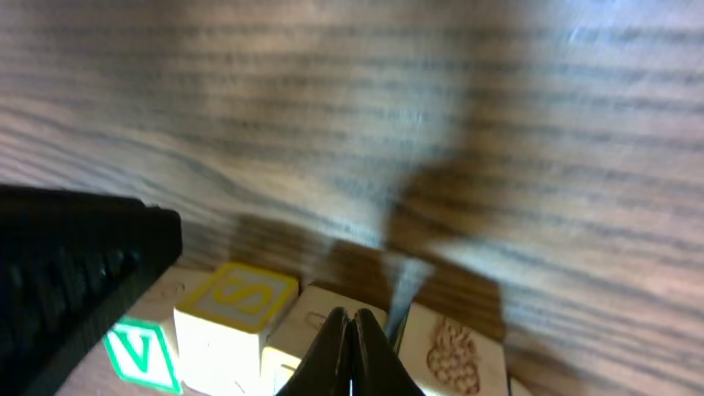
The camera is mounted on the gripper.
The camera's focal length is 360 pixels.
> How far must the end effector move forward until its tips are level with the bird-drawn block near x=228, y=314? Use cm.
Still 1 cm.
> Is the gripper currently to the right of the bird-drawn block near x=228, y=314, so that it must move left? Yes or no?
Yes.
